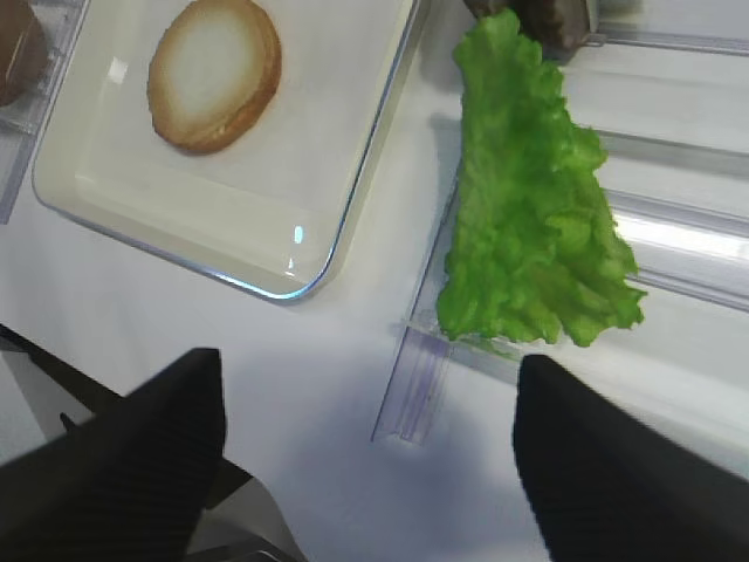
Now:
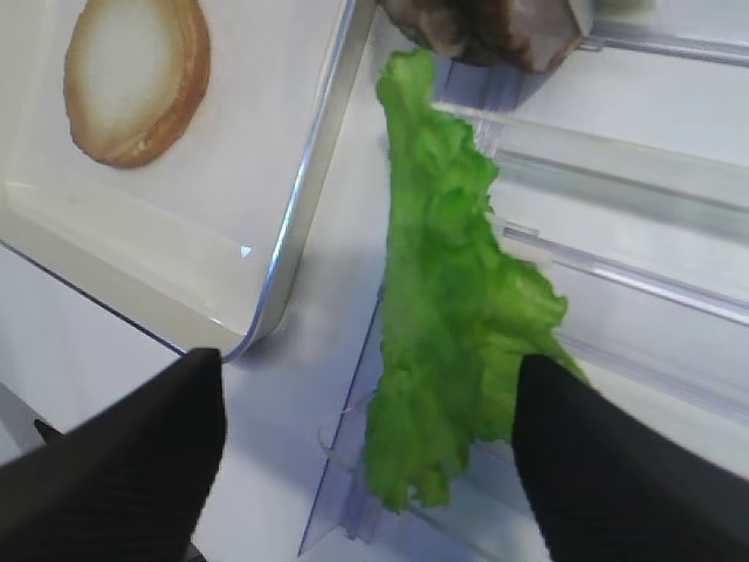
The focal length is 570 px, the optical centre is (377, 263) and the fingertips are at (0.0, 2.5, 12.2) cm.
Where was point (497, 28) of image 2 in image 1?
[545, 4]
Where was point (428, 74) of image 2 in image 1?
[513, 24]
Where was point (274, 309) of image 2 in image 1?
[339, 257]
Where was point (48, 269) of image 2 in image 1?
[115, 236]
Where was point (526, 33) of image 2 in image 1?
[562, 12]
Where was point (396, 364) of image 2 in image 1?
[476, 241]
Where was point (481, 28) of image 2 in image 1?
[531, 7]
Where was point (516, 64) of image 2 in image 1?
[550, 40]
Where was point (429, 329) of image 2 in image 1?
[510, 195]
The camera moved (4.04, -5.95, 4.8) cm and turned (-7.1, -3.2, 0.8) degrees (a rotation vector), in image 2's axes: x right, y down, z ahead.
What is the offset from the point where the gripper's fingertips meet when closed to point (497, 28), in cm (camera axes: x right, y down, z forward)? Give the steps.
Match in image 1: (545, 4)
Lens distortion: small
With the camera's turn undone = (545, 4) rotated by (7.1, 3.2, -0.8) degrees = (589, -96)
Parallax in y = -96 - 28 = -124 px
Pixels from centre = -96 - 263 = -359 px
Depth = (focal length × move down - pixels from centre × move ahead) / parallax = (570 × (-5.95) - (-359) × 4.8) / (-124) = (-3391.5 - (-1723.2)) / (-124) = -1668.3 / (-124) = 13.5 cm
Right of the camera = (x - centre x) × depth / focal length = (497 - 377) × 13.5 / 570 = 2.8 cm
Down from the camera = (y - centre y) × depth / focal length = (28 - 263) × 13.5 / 570 = -5.6 cm
Offset = (right, down, depth) - fingertips = (2.8, -5.6, 13.5) - (0.0, 2.5, 12.2) = (2.8, -8.1, 1.3) cm
If I closed now, would that point be between the fingertips? no
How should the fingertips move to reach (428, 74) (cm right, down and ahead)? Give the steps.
Match in image 1: (513, 24)
Lens distortion: small
With the camera's turn undone = (513, 24) rotated by (7.1, 3.2, -0.8) degrees = (553, -71)
Parallax in y = -71 - 74 = -145 px
Pixels from centre = -71 - 263 = -334 px
Depth = (focal length × move down - pixels from centre × move ahead) / parallax = (570 × (-5.95) - (-334) × 4.8) / (-145) = (-3391.5 - (-1603.2)) / (-145) = -1788.3 / (-145) = 12.3 cm
Right of the camera = (x - centre x) × depth / focal length = (428 - 377) × 12.3 / 570 = 1.1 cm
Down from the camera = (y - centre y) × depth / focal length = (74 - 263) × 12.3 / 570 = -4.1 cm
Offset = (right, down, depth) - fingertips = (1.1, -4.1, 12.3) - (0.0, 2.5, 12.2) = (1.1, -6.6, 0.1) cm
If I closed now, would that point be between the fingertips? no
